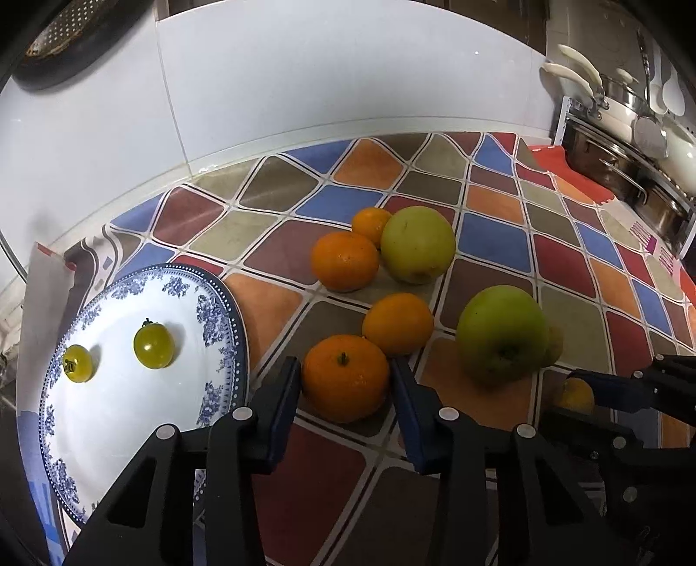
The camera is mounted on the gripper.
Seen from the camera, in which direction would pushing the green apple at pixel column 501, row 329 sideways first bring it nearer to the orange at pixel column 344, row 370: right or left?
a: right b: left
b

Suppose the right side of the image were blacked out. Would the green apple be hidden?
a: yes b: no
a

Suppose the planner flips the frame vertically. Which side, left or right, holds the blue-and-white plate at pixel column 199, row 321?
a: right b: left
b

